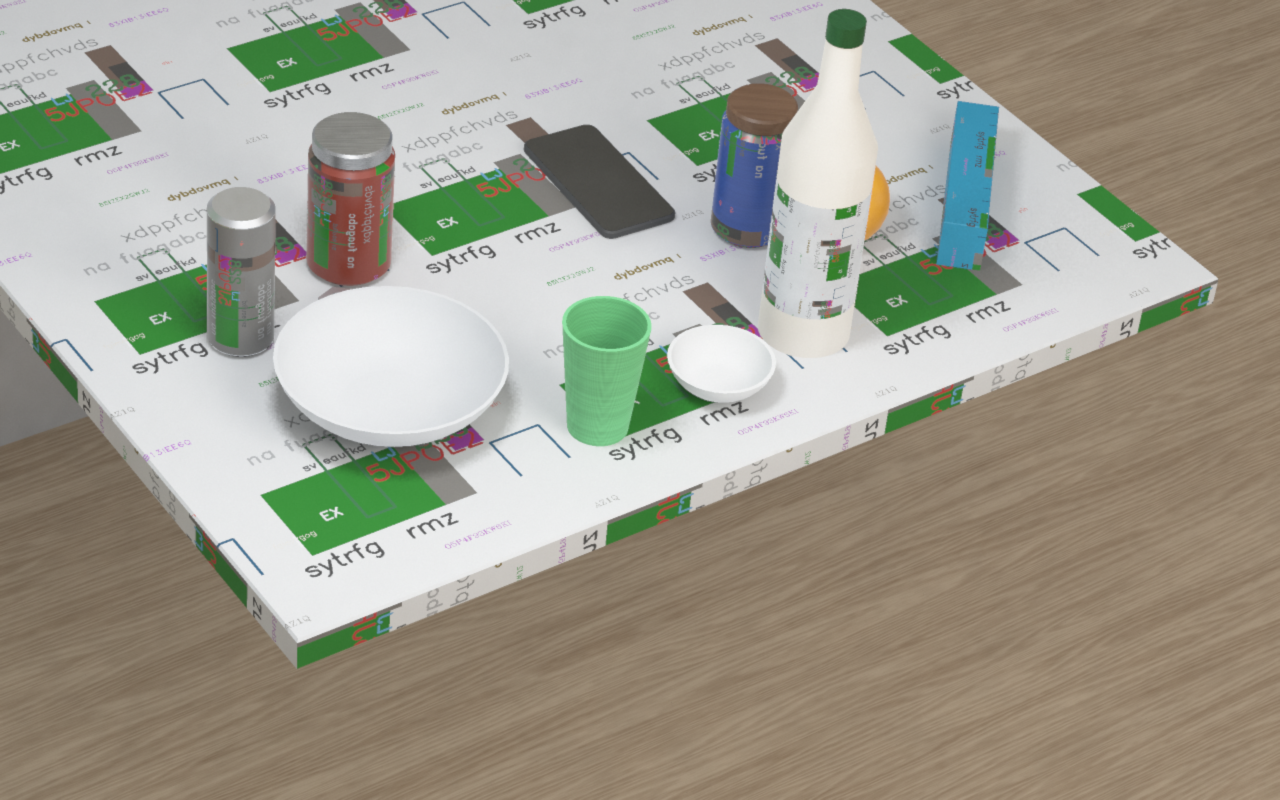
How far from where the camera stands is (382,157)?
8.632 feet

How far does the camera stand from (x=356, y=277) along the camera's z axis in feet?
8.823

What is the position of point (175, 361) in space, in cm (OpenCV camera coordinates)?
(-36.7, -3.0, 260.9)

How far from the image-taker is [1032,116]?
420.2cm

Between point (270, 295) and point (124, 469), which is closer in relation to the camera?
point (270, 295)

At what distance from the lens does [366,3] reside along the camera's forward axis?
3.028 meters

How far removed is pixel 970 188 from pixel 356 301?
1.786ft

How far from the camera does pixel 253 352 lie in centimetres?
261.5

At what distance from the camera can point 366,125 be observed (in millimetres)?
2650

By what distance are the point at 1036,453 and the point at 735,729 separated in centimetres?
57.6

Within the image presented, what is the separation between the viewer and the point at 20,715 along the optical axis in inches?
127.88

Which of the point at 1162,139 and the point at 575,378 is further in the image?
the point at 1162,139

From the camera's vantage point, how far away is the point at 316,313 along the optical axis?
2.606 m

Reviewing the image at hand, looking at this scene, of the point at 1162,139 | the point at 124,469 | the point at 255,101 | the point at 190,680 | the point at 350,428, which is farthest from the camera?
the point at 1162,139

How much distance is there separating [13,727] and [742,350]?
38.43 inches

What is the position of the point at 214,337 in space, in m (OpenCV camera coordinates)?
(-0.337, -0.049, 2.612)

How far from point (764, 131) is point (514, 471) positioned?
378mm
